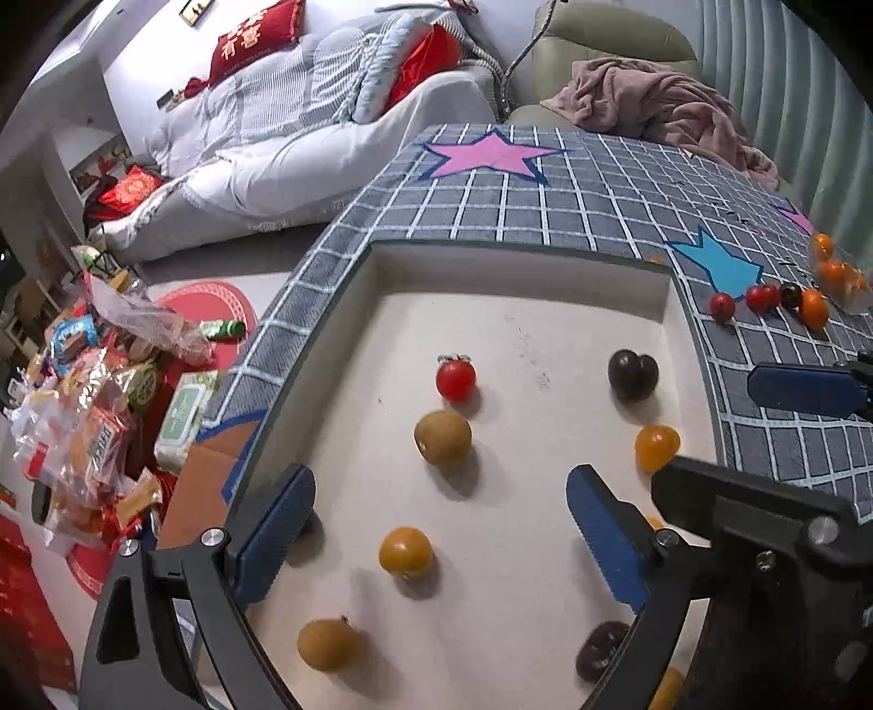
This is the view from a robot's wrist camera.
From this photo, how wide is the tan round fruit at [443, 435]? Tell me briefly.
Around 24 millimeters across.
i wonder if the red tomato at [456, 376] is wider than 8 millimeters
Yes.
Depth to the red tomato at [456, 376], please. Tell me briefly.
162 millimeters from the camera.
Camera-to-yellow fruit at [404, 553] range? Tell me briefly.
Close to 115 millimeters.
